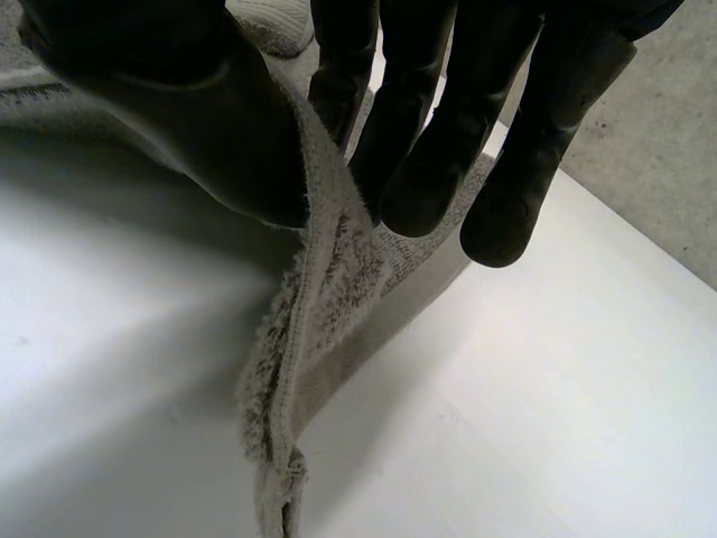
depth of the surface at <702, 235>
[cm] Number only.
56.6
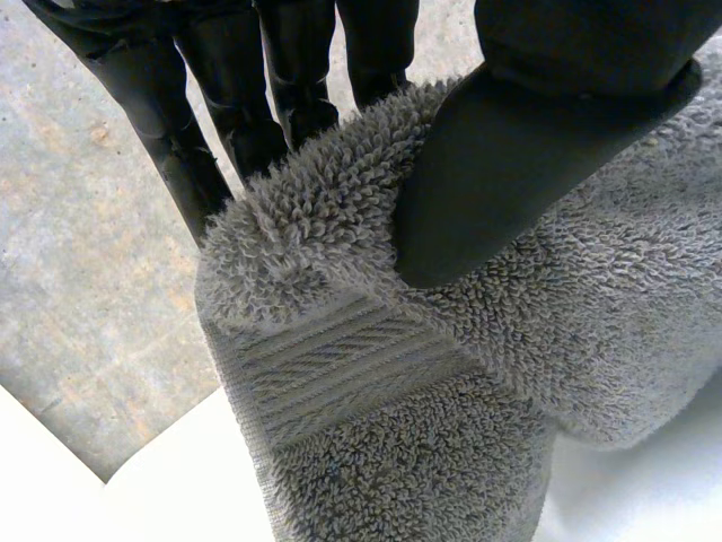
depth of the surface at <32, 27>
[cm] Number only.
59.4
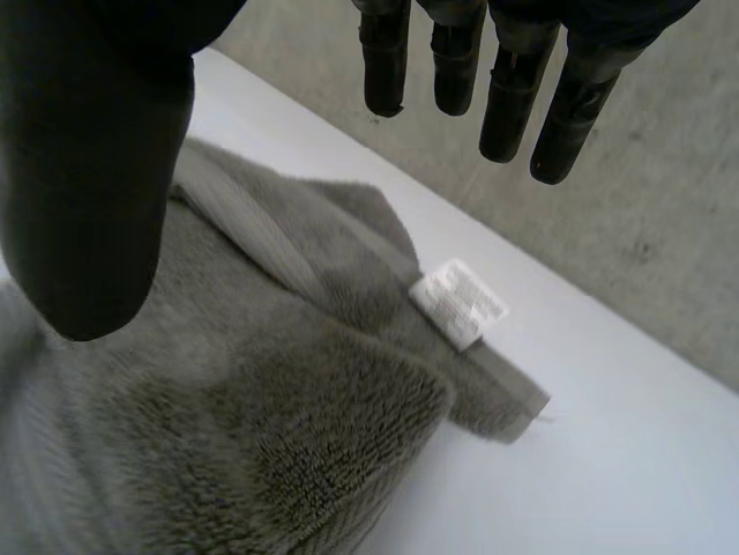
depth of the surface at <732, 199>
[cm] Number only.
43.4
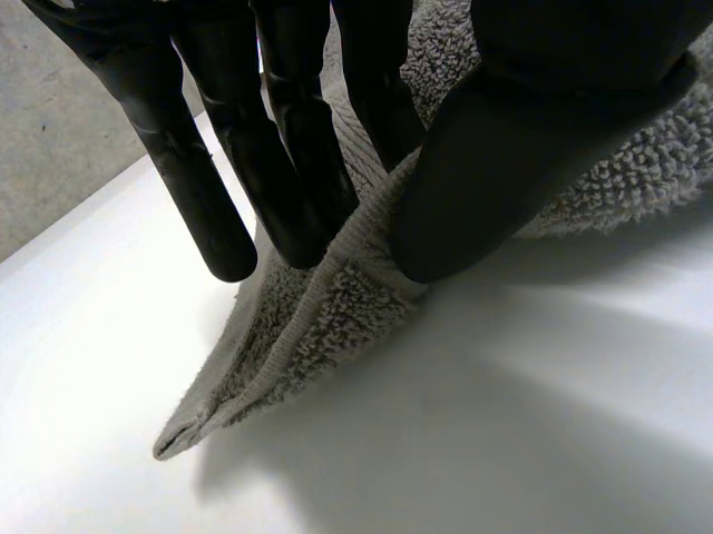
depth of the surface at <30, 83>
[cm] Number only.
56.3
